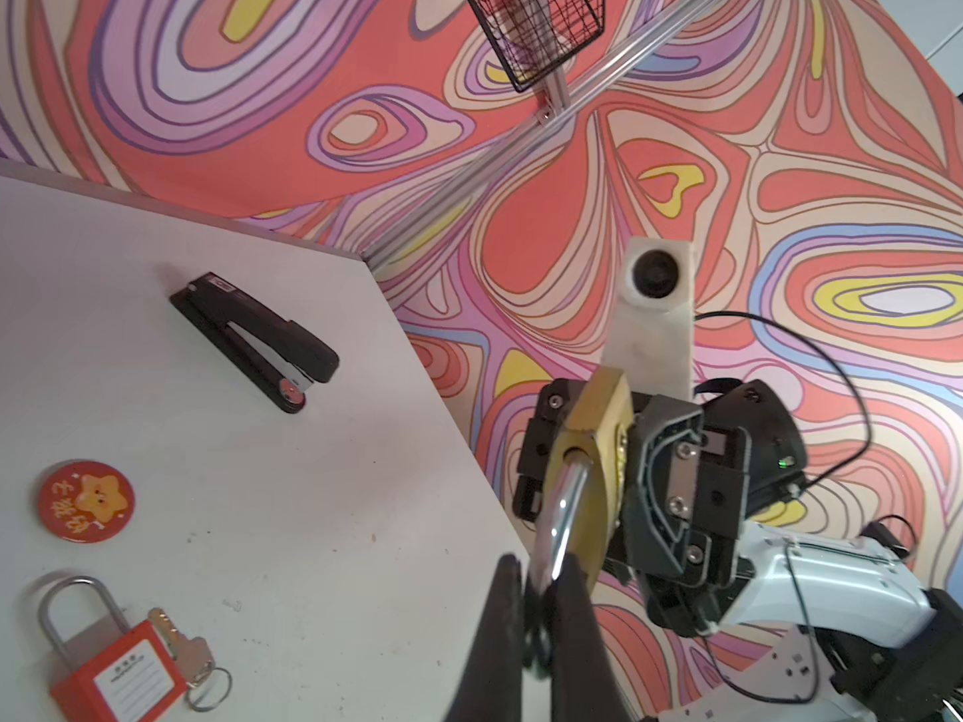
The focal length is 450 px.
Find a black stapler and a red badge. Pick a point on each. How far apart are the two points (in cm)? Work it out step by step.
Black stapler: at (267, 345), depth ≈ 44.2 cm
Red badge: at (84, 494), depth ≈ 27.7 cm
Difference in the image plane ≈ 8.3 cm
Depth difference = 44.2 − 27.7 = 16.5 cm
Straight-line distance = √(difference in the image plane² + depth difference²) = √(8.3² + 16.5²) = 18.5 cm
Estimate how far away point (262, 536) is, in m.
0.37
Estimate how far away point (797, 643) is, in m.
0.42
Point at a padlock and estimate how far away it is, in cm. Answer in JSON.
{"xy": [116, 694], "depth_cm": 23.3}
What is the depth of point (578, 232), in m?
0.81
